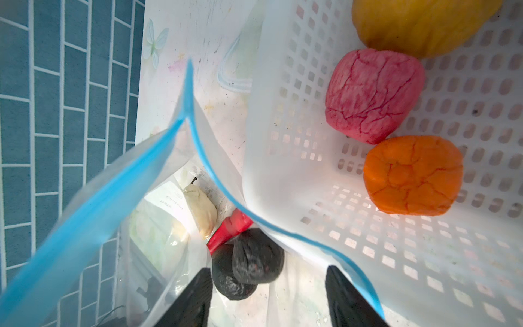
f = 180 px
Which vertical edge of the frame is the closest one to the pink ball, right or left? right
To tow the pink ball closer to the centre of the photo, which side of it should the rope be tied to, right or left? left
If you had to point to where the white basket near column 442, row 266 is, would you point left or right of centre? right
